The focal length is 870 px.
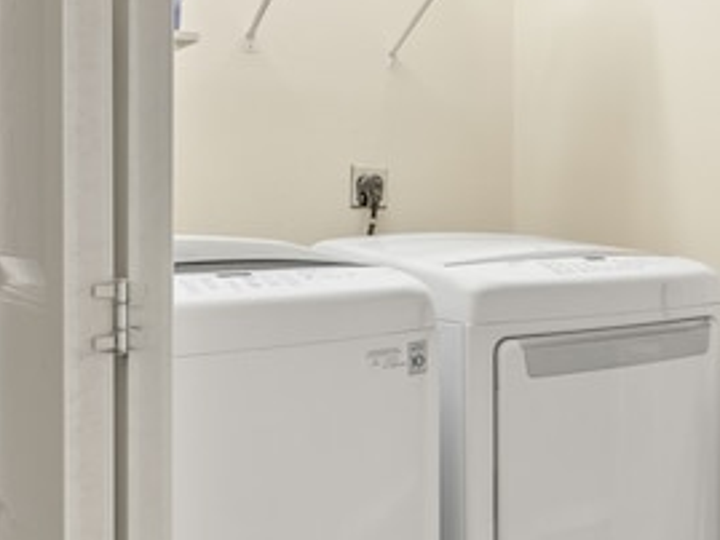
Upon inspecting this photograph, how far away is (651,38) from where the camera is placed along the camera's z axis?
7.44 ft

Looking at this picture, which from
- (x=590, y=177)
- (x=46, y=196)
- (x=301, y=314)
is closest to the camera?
(x=46, y=196)

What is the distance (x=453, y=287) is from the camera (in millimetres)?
1598

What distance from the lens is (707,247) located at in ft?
7.06

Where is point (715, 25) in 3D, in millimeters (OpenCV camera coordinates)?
(914, -628, 2093)

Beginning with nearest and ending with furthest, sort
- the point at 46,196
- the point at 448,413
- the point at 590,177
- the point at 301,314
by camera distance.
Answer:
the point at 46,196 < the point at 301,314 < the point at 448,413 < the point at 590,177

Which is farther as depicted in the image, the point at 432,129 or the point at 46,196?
the point at 432,129

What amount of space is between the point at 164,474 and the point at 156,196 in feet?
0.86

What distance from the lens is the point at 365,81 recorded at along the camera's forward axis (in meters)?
2.43

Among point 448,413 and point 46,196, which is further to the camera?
point 448,413

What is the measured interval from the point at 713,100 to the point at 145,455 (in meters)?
1.78

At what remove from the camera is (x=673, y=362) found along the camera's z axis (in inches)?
69.9

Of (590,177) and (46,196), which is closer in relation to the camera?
(46,196)

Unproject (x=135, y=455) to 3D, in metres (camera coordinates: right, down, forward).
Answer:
(-0.20, 0.17, 0.84)

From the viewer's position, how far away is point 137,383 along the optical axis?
842 millimetres

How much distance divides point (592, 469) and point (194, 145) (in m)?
1.19

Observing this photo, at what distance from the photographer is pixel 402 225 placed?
252cm

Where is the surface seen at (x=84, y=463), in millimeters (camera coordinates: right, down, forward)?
(-240, 170, 822)

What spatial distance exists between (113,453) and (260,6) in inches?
61.5

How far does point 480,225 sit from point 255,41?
90 cm

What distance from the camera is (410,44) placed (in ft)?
8.21

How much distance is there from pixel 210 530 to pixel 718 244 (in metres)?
1.48

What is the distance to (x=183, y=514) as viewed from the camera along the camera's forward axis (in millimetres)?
1240
